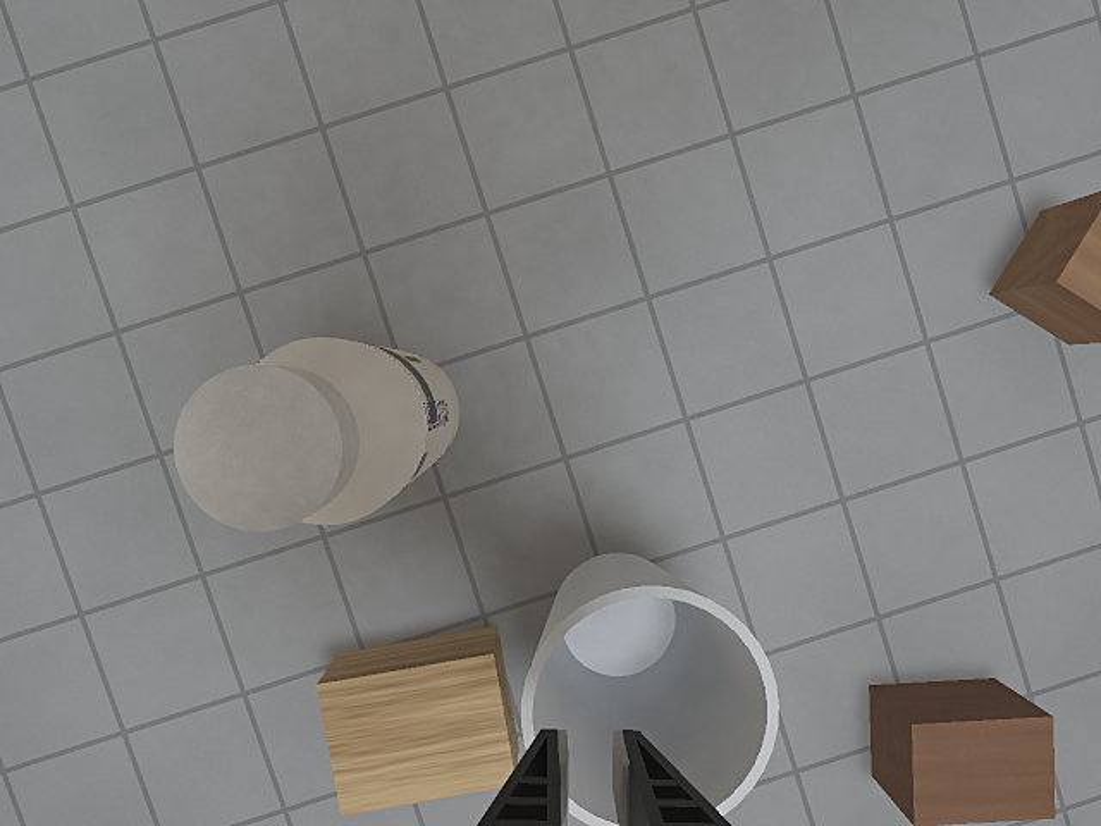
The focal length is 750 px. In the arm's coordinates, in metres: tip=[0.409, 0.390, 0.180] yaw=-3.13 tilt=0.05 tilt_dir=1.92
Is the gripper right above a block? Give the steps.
Block: at (418, 720)
Going straight down, the gripper lands at: (567, 601)
Gap right in the picture ≈ -0.049 m
Gap up in the picture ≈ -0.033 m
Picture right, in the arm's axes = (cos(yaw), sin(yaw)) = (cos(-3.13), sin(-3.13)) = (-1.000, -0.012)
Picture up, in the arm's axes = (-sin(yaw), cos(yaw)) = (0.012, -1.000)
Move = gap right × picture right + gap up × picture up = -0.049 × (-1.000, -0.012) + (-0.033) × (0.012, -1.000) = (0.049, 0.034) m
Target = tip + move = (0.409, 0.390) + (0.049, 0.034) = (0.458, 0.424) m
Length of the move = √(0.049² + 0.034²) = 0.060 m
Lined up (within 0.02 m)? 0.060 ≥ 0.02, so no
